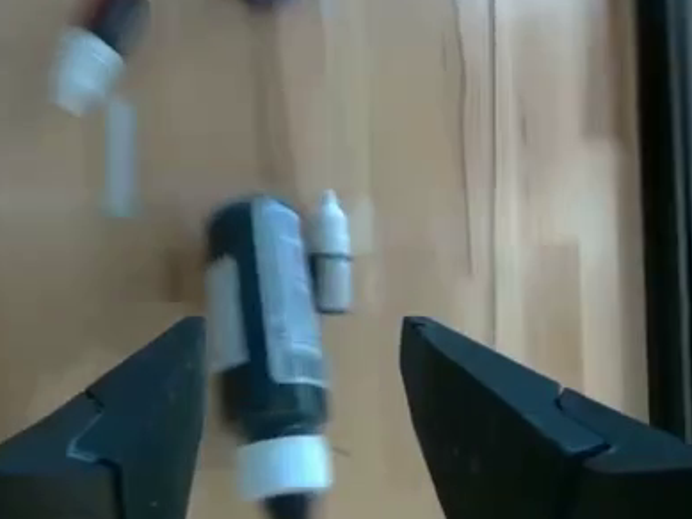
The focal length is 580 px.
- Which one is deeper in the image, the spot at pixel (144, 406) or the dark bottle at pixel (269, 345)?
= dark bottle at pixel (269, 345)
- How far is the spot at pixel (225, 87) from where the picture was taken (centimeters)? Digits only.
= 22.6
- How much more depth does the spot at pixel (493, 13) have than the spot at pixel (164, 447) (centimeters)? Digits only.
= 22.6
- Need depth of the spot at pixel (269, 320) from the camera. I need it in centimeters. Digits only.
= 17.6
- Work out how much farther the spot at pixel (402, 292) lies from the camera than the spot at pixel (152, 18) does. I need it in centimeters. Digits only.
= 6.1
